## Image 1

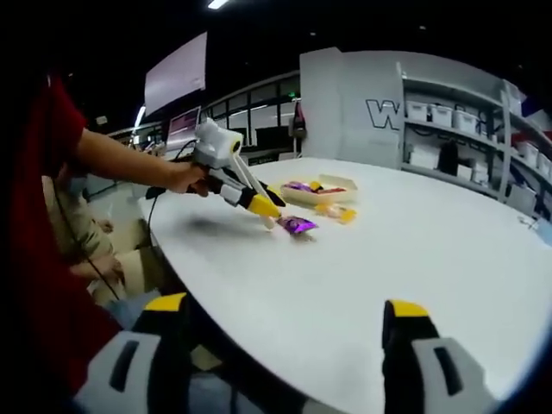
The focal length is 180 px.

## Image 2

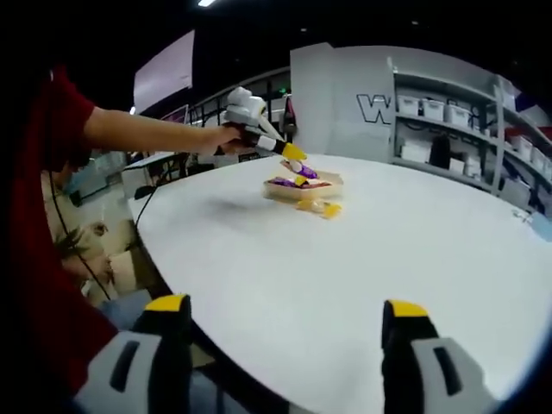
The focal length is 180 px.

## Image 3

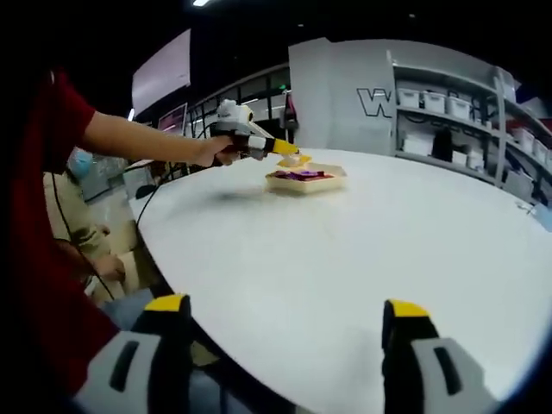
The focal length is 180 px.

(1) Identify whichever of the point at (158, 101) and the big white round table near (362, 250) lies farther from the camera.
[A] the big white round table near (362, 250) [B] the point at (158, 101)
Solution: B
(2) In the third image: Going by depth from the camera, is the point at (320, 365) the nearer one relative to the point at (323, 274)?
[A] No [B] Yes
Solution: B
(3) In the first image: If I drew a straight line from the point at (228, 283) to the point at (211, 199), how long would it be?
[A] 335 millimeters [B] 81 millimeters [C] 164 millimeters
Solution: A
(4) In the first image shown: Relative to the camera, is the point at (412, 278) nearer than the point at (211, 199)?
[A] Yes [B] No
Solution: A
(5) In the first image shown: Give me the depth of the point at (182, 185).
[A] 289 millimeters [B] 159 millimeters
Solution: A
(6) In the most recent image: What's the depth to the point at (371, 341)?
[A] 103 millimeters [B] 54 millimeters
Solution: A
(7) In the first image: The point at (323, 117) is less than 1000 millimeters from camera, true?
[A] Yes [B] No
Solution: B
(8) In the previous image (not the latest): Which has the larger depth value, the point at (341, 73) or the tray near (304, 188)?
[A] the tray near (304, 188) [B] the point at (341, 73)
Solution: B
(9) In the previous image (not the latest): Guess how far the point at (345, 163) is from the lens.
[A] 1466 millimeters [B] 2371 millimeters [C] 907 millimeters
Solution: C
